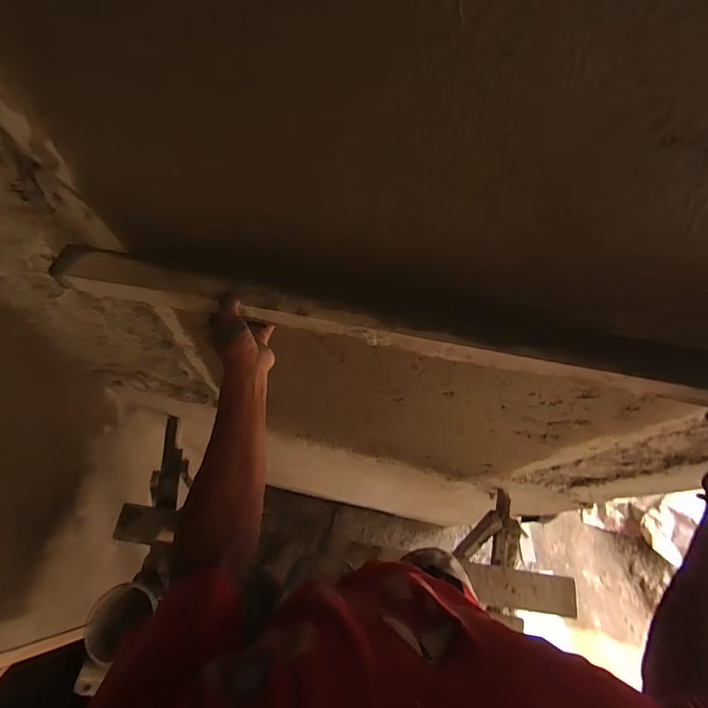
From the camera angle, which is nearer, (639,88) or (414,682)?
(414,682)

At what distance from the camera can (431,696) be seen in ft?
0.743

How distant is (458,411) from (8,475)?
1535 millimetres

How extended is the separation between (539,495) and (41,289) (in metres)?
1.942

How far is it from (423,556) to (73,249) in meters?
0.835

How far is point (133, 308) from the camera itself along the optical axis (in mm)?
815

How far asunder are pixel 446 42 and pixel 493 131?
7.3 centimetres

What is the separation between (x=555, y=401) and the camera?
0.729 meters

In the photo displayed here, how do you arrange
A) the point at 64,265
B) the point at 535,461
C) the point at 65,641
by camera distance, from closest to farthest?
the point at 64,265
the point at 535,461
the point at 65,641

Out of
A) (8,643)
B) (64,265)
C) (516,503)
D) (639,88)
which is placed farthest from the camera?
(516,503)

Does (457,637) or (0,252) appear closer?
(457,637)

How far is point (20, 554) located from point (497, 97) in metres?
1.929

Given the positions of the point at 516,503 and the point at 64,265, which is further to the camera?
the point at 516,503

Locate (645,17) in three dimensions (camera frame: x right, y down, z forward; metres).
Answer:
(0.167, -0.193, 0.234)

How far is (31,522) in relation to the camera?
1470 mm

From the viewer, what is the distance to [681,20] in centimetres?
23.2

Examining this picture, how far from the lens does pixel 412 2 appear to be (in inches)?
10.11

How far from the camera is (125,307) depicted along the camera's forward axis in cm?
82.2

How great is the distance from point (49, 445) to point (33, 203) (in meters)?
1.281

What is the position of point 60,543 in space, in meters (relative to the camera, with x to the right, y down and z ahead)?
(-1.097, 0.708, 1.528)

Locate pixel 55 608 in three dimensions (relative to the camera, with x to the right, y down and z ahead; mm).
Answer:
(-1090, 928, 1488)

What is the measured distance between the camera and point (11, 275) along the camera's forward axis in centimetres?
80.6

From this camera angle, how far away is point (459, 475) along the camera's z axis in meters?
1.431
